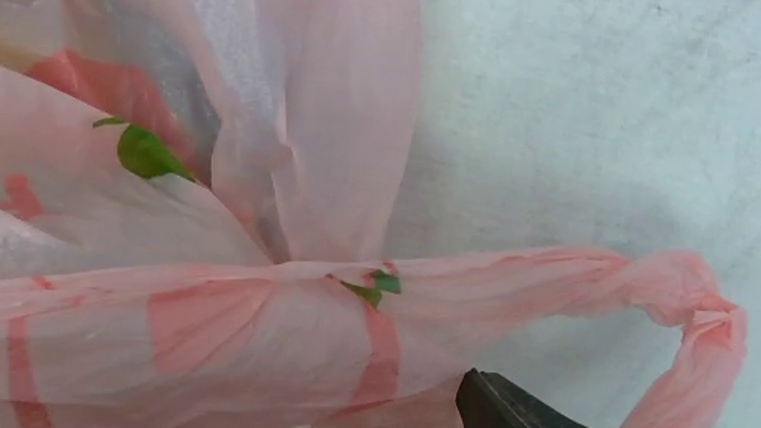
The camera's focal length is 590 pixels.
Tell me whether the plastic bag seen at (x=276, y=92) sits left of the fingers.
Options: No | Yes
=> Yes
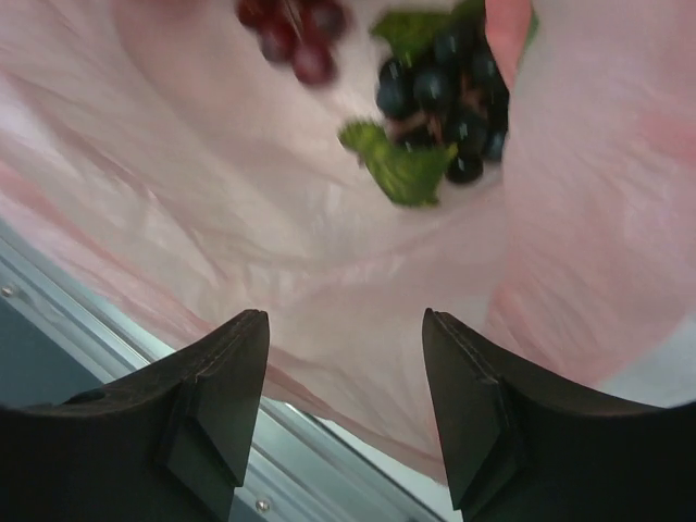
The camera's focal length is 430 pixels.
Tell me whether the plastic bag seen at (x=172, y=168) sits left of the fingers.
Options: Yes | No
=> Yes
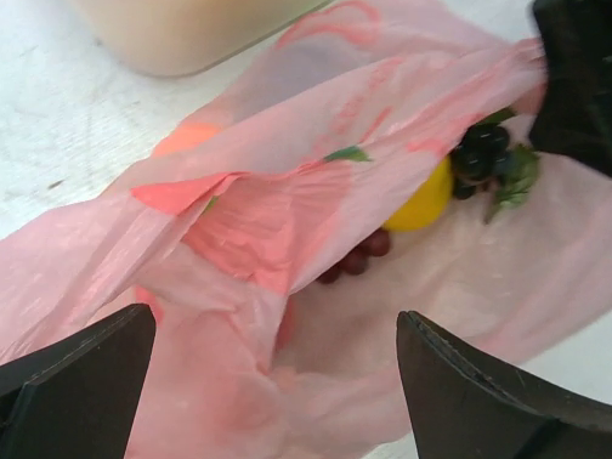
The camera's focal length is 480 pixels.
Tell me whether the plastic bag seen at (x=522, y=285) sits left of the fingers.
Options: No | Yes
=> No
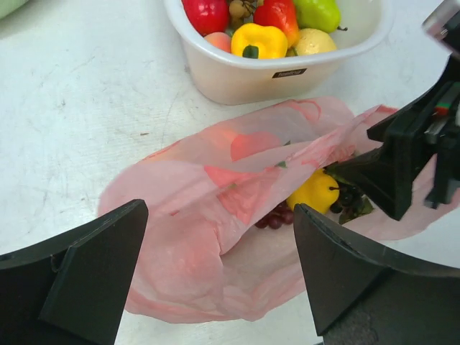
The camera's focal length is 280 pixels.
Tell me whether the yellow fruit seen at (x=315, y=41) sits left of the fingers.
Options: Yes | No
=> No
